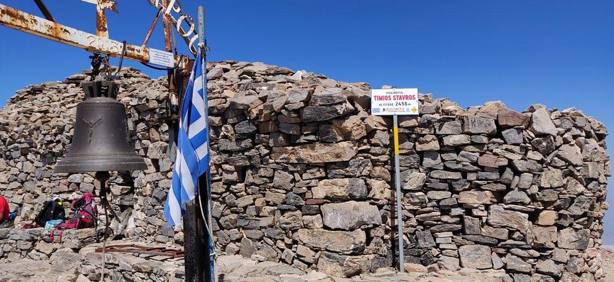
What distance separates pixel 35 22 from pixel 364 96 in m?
3.79

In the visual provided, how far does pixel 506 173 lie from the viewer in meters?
5.83

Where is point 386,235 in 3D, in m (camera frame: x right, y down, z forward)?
(1.09, 1.31, 5.96)

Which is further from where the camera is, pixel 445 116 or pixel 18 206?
pixel 18 206

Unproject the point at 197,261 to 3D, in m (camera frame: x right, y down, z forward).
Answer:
(-1.04, 1.15, 4.11)

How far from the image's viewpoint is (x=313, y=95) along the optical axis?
564cm

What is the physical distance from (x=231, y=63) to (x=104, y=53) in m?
5.20

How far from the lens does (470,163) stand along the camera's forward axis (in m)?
5.91

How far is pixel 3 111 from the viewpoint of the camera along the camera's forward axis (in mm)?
13391

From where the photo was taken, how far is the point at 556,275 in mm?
5777

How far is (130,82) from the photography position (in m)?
11.3

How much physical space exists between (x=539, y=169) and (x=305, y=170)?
10.3 feet

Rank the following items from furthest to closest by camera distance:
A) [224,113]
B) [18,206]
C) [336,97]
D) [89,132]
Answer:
[18,206]
[224,113]
[336,97]
[89,132]

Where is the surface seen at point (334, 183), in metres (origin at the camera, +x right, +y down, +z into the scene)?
(0.35, 0.55, 5.59)

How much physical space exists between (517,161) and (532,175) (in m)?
0.30

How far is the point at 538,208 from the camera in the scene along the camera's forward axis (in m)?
5.84

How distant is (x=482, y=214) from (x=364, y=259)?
5.86 ft

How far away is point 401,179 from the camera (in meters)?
6.05

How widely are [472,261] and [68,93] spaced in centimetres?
1153

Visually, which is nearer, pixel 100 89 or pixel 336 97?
pixel 100 89

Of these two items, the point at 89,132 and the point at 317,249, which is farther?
the point at 317,249

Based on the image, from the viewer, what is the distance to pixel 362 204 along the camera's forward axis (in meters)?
5.54

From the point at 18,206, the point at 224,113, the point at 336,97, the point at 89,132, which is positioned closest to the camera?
the point at 89,132
